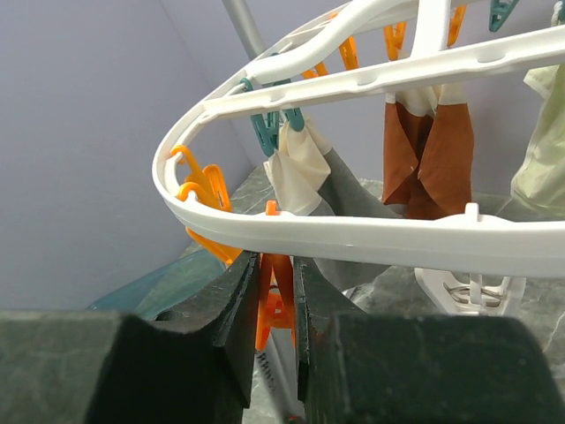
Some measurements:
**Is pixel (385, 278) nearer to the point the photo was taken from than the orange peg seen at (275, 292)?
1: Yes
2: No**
2

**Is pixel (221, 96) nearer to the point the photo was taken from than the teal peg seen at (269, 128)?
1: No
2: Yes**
2

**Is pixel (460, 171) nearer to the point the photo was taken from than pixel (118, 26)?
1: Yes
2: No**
1

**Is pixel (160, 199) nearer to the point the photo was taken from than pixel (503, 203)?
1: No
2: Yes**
1

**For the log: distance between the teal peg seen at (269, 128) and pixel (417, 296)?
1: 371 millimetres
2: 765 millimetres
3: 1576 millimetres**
1

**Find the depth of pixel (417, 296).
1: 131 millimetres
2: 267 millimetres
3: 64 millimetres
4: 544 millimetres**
4

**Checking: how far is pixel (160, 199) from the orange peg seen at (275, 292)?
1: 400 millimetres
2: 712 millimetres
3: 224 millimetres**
2

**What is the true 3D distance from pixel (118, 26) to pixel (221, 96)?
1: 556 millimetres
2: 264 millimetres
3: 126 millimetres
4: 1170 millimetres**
1

